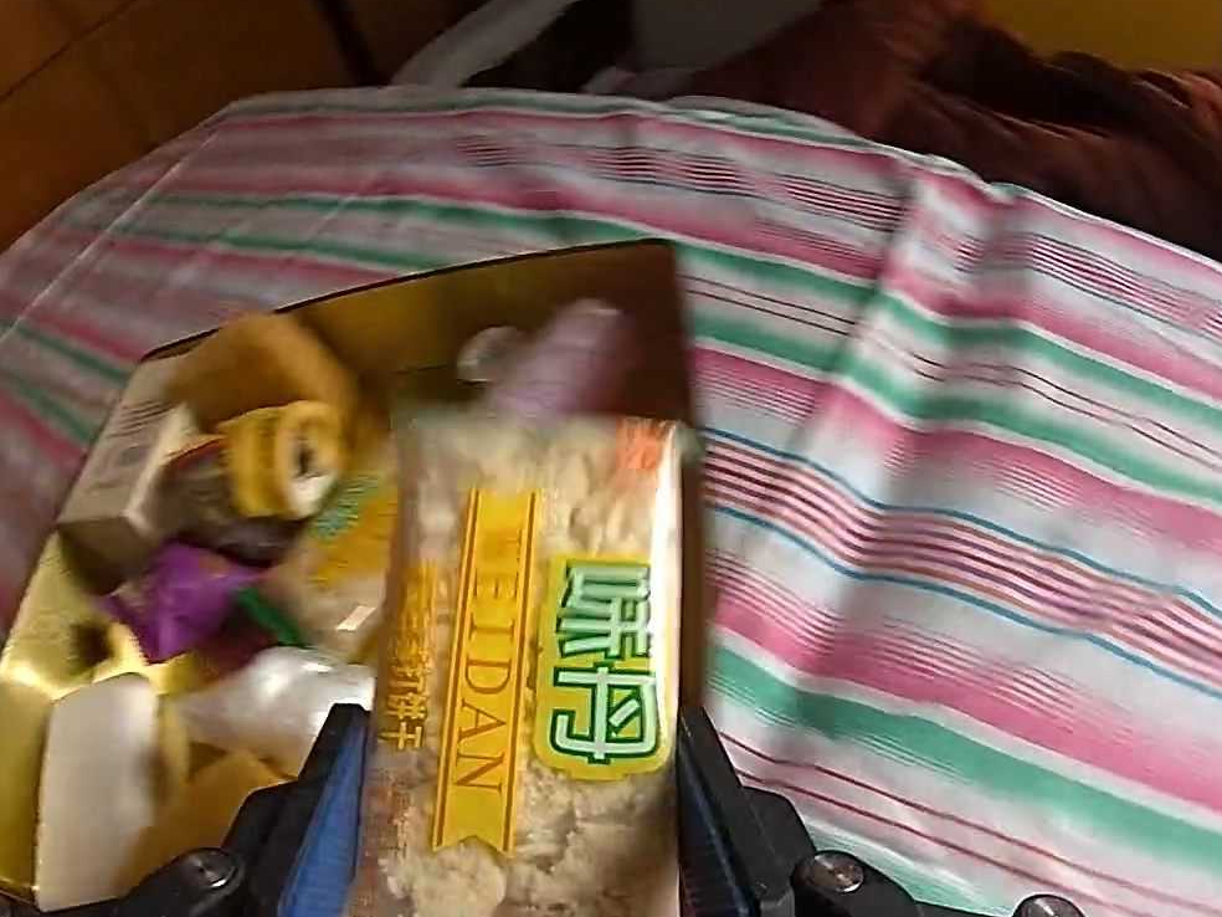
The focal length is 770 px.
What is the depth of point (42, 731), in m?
0.276
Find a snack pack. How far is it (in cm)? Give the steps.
Position in the image: (519, 778)
Opposite edges: (375, 706), (673, 736)
Size in the image = sqrt((673 - 375)^2 + (736 - 706)^2) = 300 px
Physical size ≈ 4.6 cm
Depth = focal length * physical size / size in the image = 770 * 4.6 / 300 = 11.8 cm
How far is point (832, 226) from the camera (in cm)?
32.6
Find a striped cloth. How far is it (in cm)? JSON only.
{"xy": [1113, 587], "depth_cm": 19.8}
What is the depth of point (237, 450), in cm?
28.7
